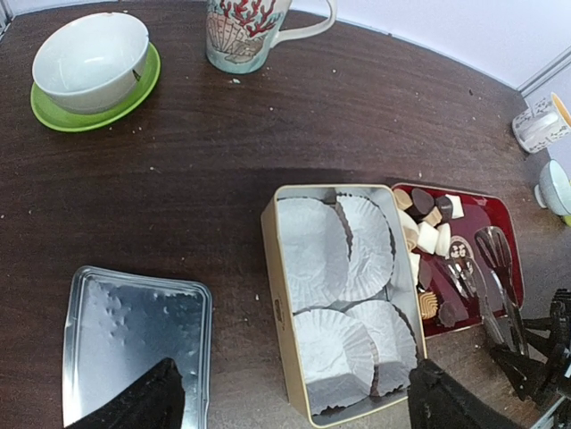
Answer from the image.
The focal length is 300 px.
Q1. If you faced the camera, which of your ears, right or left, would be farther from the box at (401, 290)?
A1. Right

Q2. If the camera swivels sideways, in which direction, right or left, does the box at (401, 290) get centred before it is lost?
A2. Right

